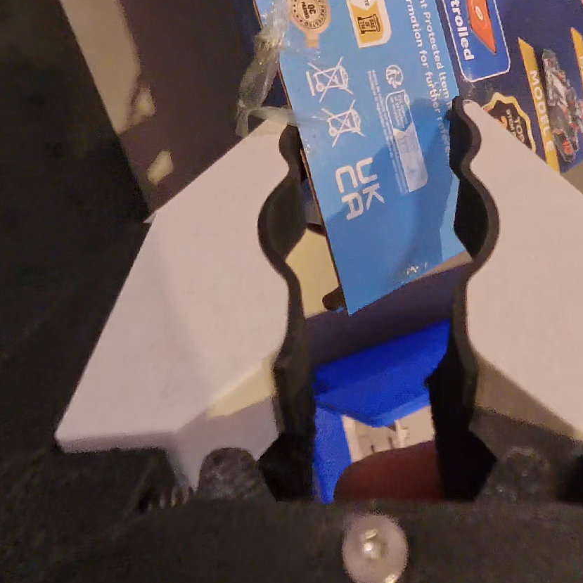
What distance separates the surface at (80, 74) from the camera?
9.7 inches
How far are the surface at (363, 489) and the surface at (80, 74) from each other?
7.9 inches
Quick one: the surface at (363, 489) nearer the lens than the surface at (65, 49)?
Yes
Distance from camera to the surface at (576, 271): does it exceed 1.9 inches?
Yes
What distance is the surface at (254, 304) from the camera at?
3.2 inches
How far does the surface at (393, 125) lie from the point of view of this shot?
5.2 inches
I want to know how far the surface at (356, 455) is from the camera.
11.9 inches
